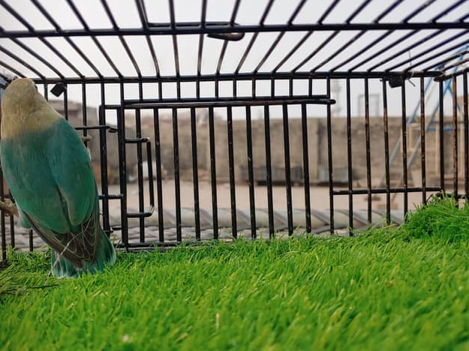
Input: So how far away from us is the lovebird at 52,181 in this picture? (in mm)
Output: around 246 mm
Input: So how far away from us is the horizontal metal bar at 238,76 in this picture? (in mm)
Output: around 364 mm
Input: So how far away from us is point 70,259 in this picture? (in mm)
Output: around 270 mm
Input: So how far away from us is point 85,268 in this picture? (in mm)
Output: around 277 mm
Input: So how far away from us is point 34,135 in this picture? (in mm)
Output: around 239 mm
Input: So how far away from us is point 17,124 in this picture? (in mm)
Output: around 238 mm
